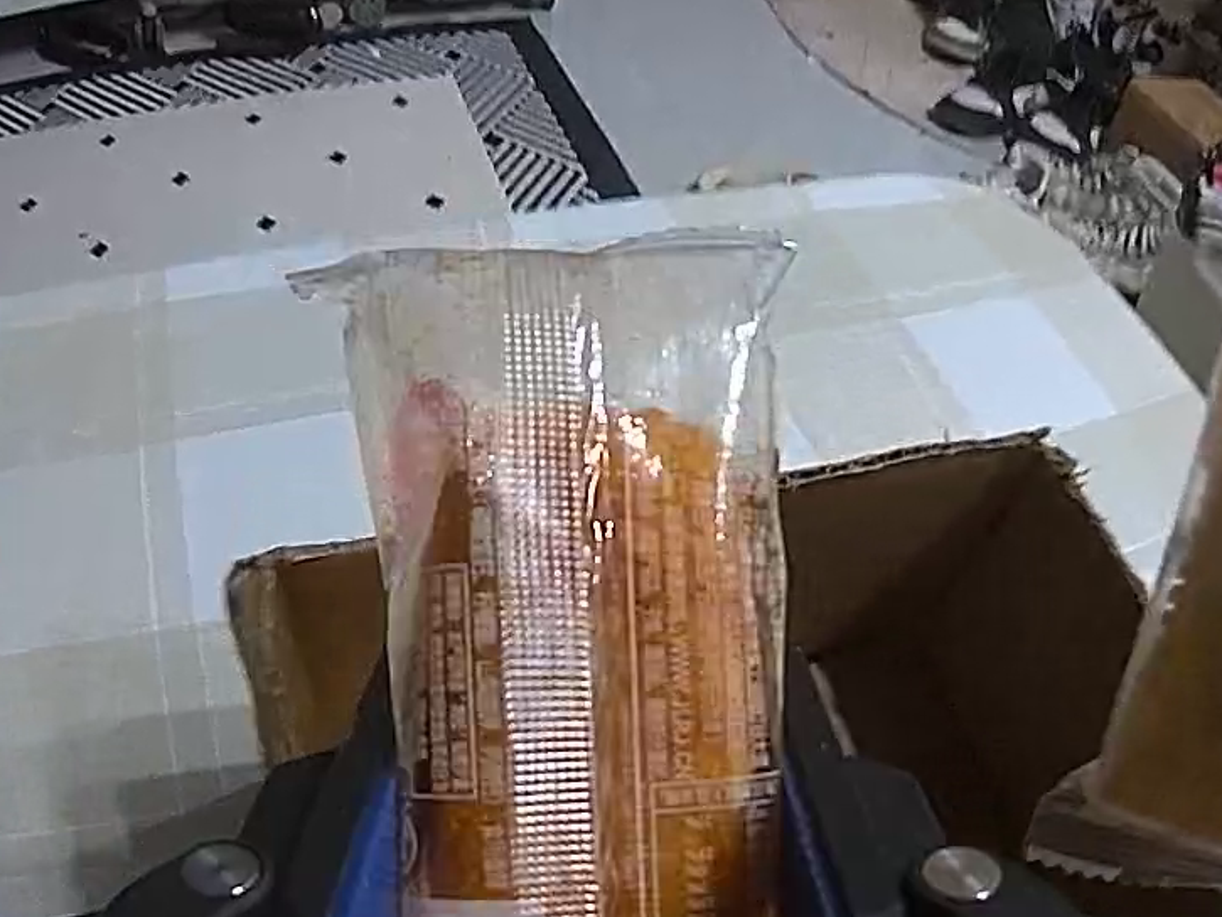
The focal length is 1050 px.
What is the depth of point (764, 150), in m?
1.388
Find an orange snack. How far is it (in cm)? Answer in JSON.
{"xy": [573, 632], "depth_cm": 10.7}
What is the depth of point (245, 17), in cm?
143.1
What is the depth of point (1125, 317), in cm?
48.6
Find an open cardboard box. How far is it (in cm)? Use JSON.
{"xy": [978, 599], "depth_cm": 27.5}
